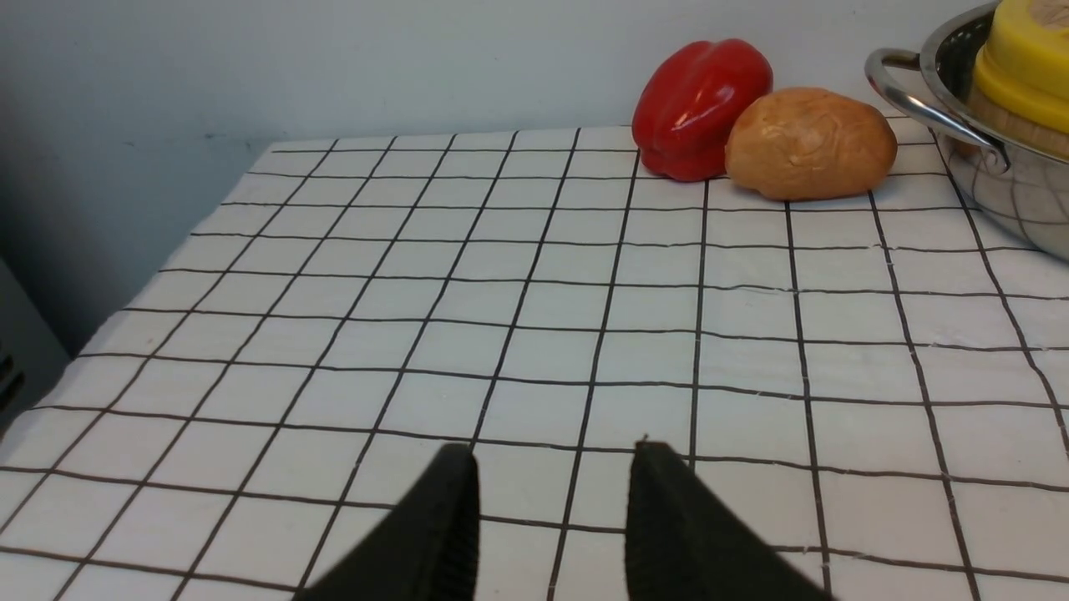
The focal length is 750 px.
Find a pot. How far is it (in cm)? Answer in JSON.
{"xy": [1007, 176], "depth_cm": 35.6}
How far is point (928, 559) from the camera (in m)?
0.256
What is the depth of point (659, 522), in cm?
9.4
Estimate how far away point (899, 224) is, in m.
0.403
